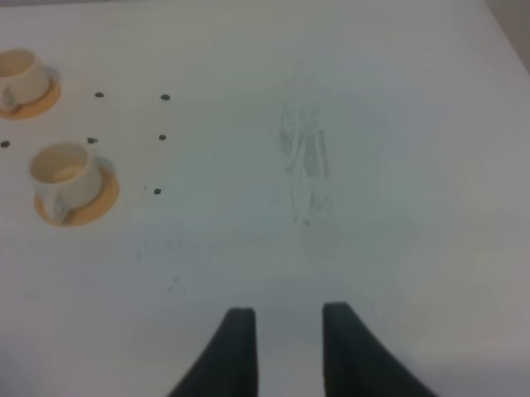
In camera coordinates, the cup at <65, 175> has a depth of 45.9 cm.
The cup at <65, 175> has a width of 5.4 cm.
Taking depth into account, the beige coaster at <94, 210> and the cup at <65, 175> are 4.6 cm apart.
